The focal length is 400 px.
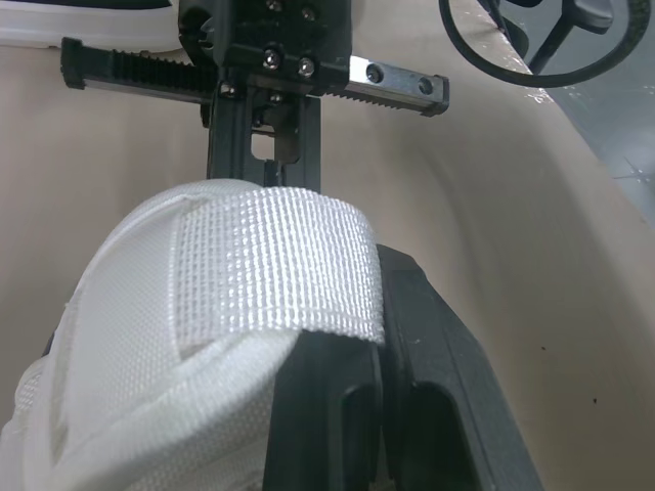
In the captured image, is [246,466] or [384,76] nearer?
[246,466]

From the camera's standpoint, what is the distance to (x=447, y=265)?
19.0cm

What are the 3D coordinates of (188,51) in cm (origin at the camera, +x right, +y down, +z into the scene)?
(-4.3, -5.9, 12.4)

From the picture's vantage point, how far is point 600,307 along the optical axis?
197mm

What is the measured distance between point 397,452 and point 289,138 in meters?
0.094

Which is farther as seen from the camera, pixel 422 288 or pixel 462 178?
pixel 462 178

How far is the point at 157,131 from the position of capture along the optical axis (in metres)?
0.195

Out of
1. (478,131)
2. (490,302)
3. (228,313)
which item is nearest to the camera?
(228,313)

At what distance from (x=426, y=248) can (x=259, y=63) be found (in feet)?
0.392

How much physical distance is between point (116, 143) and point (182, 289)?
0.159 meters

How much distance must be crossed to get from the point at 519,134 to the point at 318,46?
7.45 inches

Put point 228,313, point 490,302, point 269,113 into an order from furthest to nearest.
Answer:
point 490,302
point 269,113
point 228,313

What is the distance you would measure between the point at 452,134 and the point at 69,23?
21.1 cm

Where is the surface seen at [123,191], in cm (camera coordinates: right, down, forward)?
(-8.9, -2.3, 17.4)

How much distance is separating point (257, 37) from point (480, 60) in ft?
0.499

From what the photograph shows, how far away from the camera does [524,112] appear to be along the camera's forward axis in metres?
0.264

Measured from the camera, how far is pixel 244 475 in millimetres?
64

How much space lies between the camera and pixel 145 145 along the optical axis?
7.46 inches

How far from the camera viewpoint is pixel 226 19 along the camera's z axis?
0.100m

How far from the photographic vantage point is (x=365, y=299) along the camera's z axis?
6.5 cm

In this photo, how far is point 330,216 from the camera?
0.070 m

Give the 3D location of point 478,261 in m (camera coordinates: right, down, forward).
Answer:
(0.073, 0.008, 0.196)

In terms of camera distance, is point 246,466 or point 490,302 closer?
point 246,466
